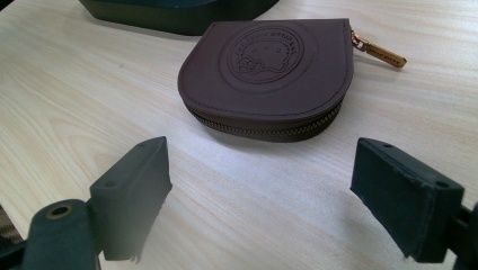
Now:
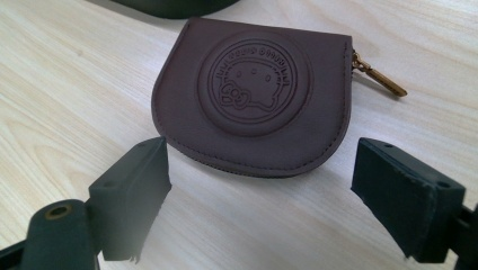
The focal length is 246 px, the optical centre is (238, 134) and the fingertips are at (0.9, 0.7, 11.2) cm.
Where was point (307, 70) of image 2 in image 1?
[312, 41]
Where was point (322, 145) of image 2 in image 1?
[329, 93]
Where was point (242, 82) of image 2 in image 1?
[257, 55]
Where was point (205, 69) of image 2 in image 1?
[225, 50]
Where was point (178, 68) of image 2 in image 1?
[203, 52]
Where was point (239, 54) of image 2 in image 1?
[254, 37]
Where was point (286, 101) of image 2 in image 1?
[295, 64]
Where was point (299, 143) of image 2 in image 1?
[307, 93]
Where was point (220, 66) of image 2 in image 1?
[238, 47]
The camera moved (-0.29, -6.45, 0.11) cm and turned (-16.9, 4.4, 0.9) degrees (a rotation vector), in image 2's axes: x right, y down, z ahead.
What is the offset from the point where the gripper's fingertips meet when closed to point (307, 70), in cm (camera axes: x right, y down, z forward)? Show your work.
Match in image 1: (312, 41)
Lens distortion: small
With the camera's turn undone = (312, 41) rotated by (16.9, -4.4, -0.9) degrees = (301, -53)
Disparity in y = -53 - 70 = -123 px
Pixels from centre = -53 - 134 = -187 px
Depth = (focal length * move down - pixels from centre * move ahead) / disparity = (246 * (-6.45) - (-187) * 0.11) / (-123) = (-1586.7 - (-20.57)) / (-123) = -1566.13 / (-123) = 12.7 cm
Right of the camera = (x - centre x) * depth / focal length = (307 - 238) * 12.7 / 246 = 3.6 cm
Down from the camera = (y - centre y) * depth / focal length = (70 - 134) * 12.7 / 246 = -3.3 cm
Offset = (right, down, depth) - fingertips = (3.6, -3.3, 12.7) - (0.9, 0.7, 11.2) = (2.7, -4.0, 1.5) cm
If I closed now, would that point be between the fingertips? no
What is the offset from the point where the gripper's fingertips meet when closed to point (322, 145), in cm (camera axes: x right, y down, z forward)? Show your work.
Match in image 1: (329, 93)
Lens distortion: small
With the camera's turn undone = (329, 93) rotated by (16.9, -4.4, -0.9) degrees = (315, 13)
Disparity in y = 13 - 145 = -132 px
Pixels from centre = 13 - 134 = -121 px
Depth = (focal length * move down - pixels from centre * move ahead) / disparity = (246 * (-6.45) - (-121) * 0.11) / (-132) = (-1586.7 - (-13.31)) / (-132) = -1573.39 / (-132) = 11.9 cm
Right of the camera = (x - centre x) * depth / focal length = (322 - 238) * 11.9 / 246 = 4.1 cm
Down from the camera = (y - centre y) * depth / focal length = (145 - 134) * 11.9 / 246 = 0.5 cm
Offset = (right, down, depth) - fingertips = (4.1, 0.5, 11.9) - (0.9, 0.7, 11.2) = (3.2, -0.2, 0.7) cm
If I closed now, would that point be between the fingertips? maybe
